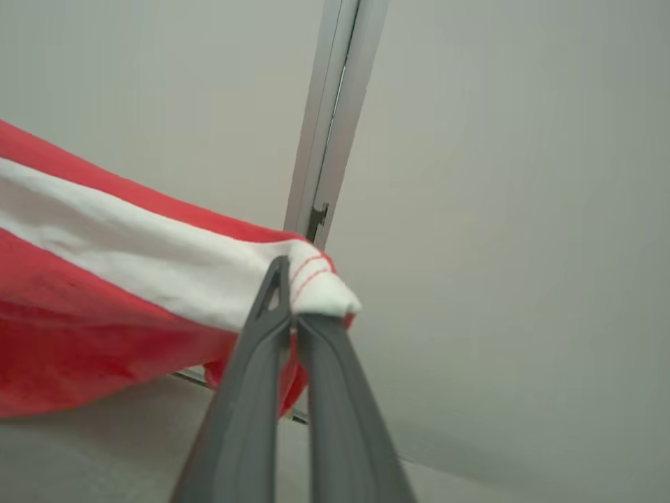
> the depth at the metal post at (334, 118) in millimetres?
422 millimeters
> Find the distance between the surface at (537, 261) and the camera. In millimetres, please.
456 millimeters
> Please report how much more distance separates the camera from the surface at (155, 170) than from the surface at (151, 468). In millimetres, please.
227 millimeters
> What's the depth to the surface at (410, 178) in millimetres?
438 millimeters
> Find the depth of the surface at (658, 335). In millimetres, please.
469 millimeters
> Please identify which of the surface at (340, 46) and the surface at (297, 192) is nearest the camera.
The surface at (340, 46)
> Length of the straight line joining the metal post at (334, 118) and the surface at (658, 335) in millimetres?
503 millimeters
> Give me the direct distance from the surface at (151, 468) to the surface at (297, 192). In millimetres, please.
346 millimeters
